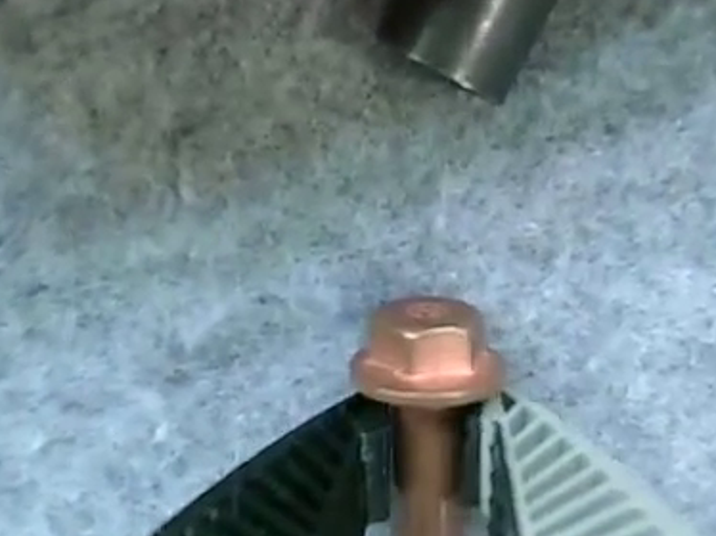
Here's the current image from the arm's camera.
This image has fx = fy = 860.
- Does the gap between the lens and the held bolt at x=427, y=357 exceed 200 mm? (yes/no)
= no
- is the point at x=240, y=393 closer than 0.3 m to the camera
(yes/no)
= yes
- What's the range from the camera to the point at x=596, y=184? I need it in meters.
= 0.110
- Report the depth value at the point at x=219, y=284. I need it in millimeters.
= 121
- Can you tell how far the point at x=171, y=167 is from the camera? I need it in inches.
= 4.7
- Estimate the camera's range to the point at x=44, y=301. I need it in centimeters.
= 12.5
